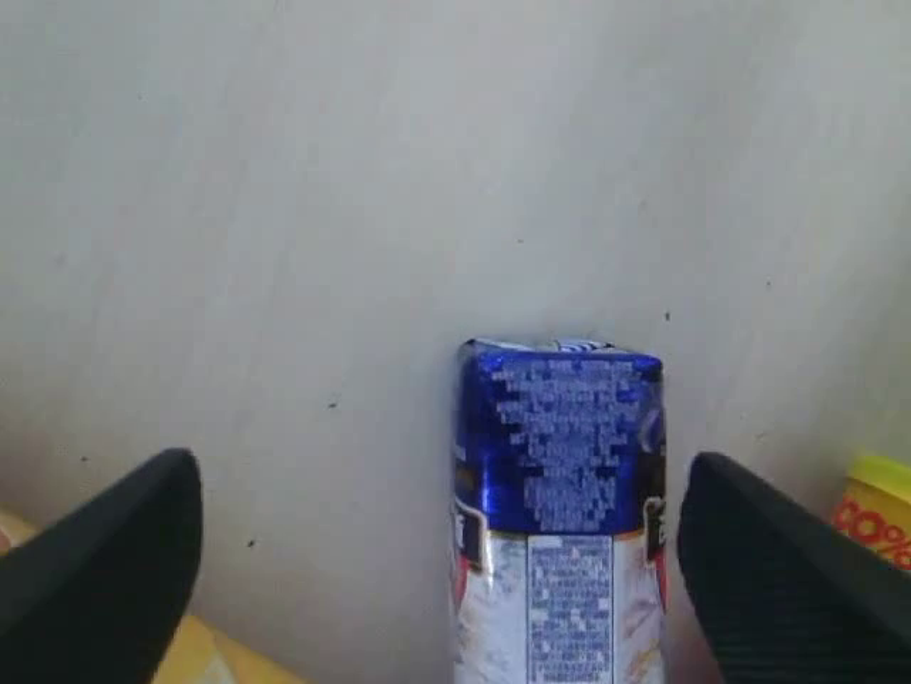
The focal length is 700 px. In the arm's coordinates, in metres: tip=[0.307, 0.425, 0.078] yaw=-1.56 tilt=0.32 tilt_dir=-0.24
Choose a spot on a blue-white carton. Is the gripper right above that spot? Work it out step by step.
Blue-white carton: pixel (562, 498)
Going straight down, the gripper lands at: (425, 417)
Gap right in the picture: about 0.025 m
Gap up in the picture: about -0.005 m
Picture right, in the arm's axes = (cos(yaw), sin(yaw)) = (cos(-1.56), sin(-1.56)) = (0.011, -1.000)
Picture up, in the arm's axes = (-sin(yaw), cos(yaw)) = (1.000, 0.011)
Move = gap right * picture right + gap up * picture up = 0.025 * (0.011, -1.000) + (-0.005) * (1.000, 0.011) = (-0.005, -0.025) m
Target = tip + move = (0.307, 0.425) + (-0.005, -0.025) = (0.302, 0.400) m
Length of the move = sqrt((-0.005)^2 + (-0.025)^2) = 0.025 m
Lined up (within 0.02 m)? 0.025 >= 0.02, so no
